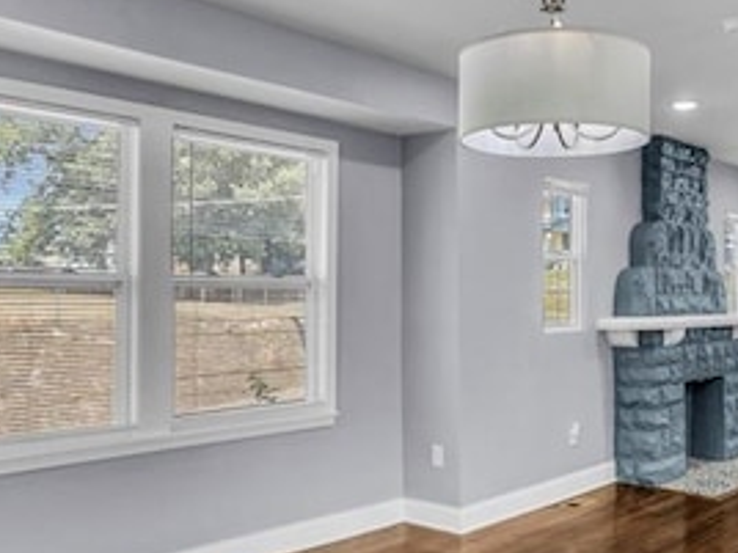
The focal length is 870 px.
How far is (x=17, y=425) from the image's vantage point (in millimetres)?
3668

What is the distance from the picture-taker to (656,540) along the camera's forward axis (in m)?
4.54

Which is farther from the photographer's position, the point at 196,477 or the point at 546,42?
the point at 196,477

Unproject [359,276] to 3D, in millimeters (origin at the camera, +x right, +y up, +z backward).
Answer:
(-32, 0, -4937)

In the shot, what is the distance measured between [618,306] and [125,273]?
3522 mm

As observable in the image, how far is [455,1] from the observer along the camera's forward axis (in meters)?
3.60

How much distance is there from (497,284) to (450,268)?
1.35 ft

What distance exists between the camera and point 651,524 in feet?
16.0

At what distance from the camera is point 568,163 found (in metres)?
5.69

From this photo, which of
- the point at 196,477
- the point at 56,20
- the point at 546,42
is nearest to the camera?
the point at 546,42

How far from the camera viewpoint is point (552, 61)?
2095mm

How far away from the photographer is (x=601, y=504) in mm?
5367

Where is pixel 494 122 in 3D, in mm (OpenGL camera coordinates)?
(322, 388, -2179)

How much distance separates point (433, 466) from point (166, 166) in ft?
7.28

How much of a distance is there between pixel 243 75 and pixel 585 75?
2.16 m

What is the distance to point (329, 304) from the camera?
15.7 feet

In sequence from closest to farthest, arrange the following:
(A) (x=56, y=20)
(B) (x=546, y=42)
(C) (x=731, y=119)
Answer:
(B) (x=546, y=42), (A) (x=56, y=20), (C) (x=731, y=119)

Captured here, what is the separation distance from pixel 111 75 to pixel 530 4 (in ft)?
5.94

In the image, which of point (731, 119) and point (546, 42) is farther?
point (731, 119)

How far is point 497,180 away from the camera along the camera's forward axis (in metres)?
5.13

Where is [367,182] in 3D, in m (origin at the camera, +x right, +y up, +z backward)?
(0.01, 0.53, -4.98)

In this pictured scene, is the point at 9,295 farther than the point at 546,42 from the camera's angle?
Yes

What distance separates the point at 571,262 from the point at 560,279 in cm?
15
